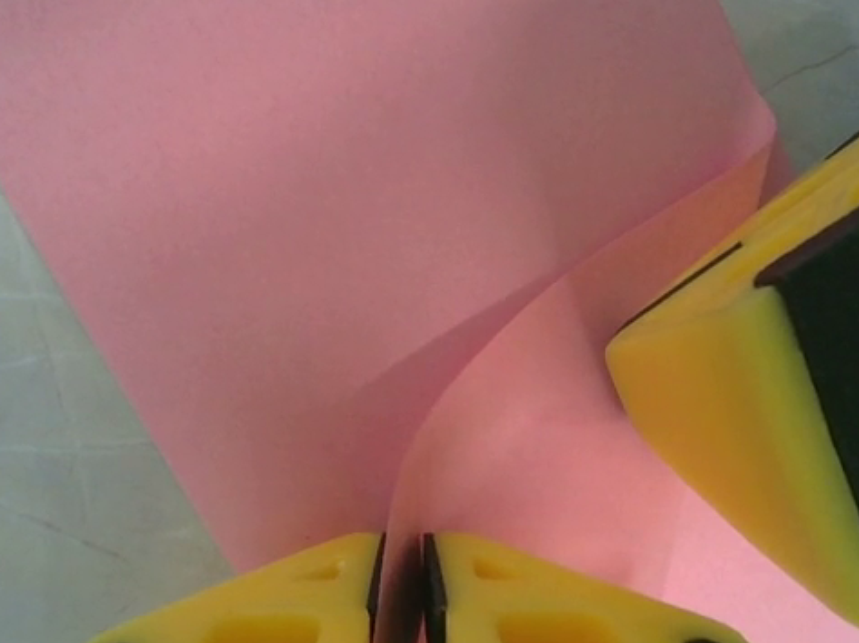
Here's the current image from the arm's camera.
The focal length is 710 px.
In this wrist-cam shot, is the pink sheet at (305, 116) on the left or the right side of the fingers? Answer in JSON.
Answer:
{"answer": "left"}
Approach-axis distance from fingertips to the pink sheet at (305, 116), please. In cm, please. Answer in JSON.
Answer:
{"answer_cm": 2.2}
